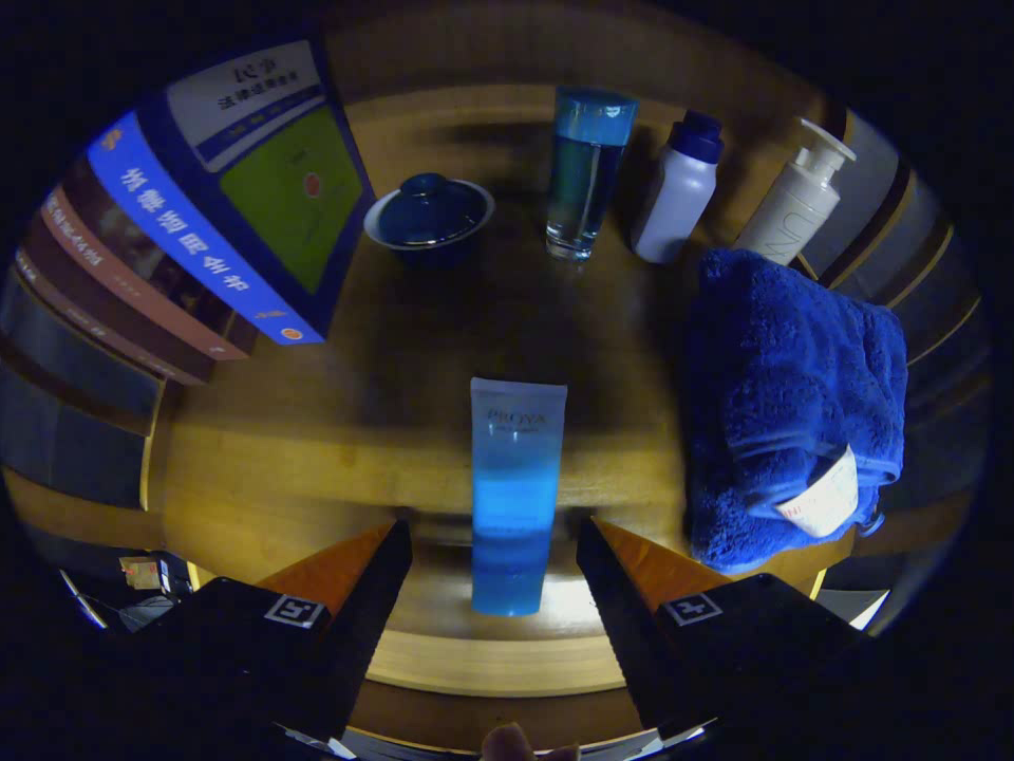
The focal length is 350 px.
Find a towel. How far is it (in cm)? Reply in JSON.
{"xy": [789, 402], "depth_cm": 9.4}
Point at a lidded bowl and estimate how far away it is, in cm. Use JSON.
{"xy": [429, 217], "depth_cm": 16.1}
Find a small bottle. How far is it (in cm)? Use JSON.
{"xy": [678, 196], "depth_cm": 13.9}
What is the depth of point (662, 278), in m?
0.203
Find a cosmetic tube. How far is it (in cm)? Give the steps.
Pixel: (514, 492)
Edges: (472, 496), (555, 502)
Apparent span = √((555 - 472)² + (502 - 496)²) = 83 px
Actual span ≈ 3.7 cm
Depth = focal length × actual span / apparent span = 350 × 3.7 / 83 = 15.6 cm
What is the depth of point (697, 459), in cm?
14.8
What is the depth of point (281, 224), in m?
0.130
